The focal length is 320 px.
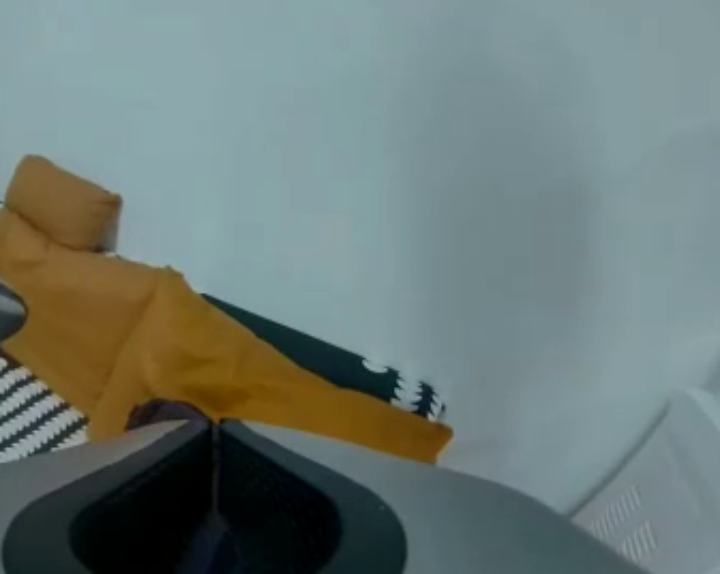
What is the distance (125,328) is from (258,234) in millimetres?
297

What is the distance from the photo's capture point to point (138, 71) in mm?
464

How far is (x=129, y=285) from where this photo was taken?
465 mm

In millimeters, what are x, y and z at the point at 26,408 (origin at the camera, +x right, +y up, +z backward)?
(-661, -291, -424)

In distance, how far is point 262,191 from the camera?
1.748ft

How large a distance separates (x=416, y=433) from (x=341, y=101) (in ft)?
1.647

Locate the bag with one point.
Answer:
(166, 414)

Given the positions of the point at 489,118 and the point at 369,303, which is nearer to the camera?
the point at 489,118

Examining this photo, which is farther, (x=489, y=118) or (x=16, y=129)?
(x=16, y=129)

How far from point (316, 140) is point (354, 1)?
0.229 meters

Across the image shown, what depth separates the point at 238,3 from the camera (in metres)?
0.415

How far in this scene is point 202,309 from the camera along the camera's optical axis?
1.530ft

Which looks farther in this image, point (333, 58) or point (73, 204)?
point (73, 204)

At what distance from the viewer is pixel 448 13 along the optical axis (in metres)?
0.405

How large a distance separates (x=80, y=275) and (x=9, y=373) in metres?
0.363

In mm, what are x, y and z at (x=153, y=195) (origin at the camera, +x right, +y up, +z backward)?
(-416, 191, -557)

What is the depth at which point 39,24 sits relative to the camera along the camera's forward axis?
0.407 metres

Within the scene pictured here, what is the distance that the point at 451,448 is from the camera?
64.8 centimetres
